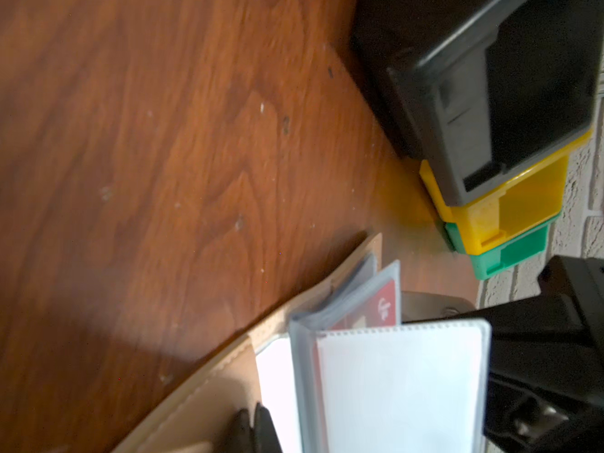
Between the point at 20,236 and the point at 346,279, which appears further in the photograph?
the point at 346,279

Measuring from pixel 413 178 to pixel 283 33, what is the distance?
159 mm

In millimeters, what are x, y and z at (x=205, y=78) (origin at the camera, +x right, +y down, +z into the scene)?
(-24, -34, 75)

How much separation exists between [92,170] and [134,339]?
0.114 feet

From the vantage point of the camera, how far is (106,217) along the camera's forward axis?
0.184ft

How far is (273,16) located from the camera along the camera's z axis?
94mm

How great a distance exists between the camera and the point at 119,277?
59 mm

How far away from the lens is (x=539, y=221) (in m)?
0.281

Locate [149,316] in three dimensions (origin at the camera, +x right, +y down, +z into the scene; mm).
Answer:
(-35, 19, 65)

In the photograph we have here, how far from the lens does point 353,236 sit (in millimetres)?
157

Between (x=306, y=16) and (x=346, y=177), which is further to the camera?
(x=346, y=177)

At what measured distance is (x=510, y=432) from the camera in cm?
14.8

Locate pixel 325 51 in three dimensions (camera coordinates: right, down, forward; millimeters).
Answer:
(7, -60, 120)

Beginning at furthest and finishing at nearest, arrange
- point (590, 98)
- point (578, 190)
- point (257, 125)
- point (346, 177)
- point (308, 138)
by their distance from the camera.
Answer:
point (578, 190)
point (590, 98)
point (346, 177)
point (308, 138)
point (257, 125)

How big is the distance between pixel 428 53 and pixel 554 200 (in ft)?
0.791

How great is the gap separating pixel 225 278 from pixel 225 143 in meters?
0.035

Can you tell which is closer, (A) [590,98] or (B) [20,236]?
(B) [20,236]

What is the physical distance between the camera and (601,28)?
0.185 meters

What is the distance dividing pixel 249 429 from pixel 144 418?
2.8cm

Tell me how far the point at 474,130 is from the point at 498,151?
0.177 ft

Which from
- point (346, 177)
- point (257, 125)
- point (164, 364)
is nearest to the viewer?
point (164, 364)

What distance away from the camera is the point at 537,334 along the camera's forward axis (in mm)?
149

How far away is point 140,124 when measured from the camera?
61 millimetres
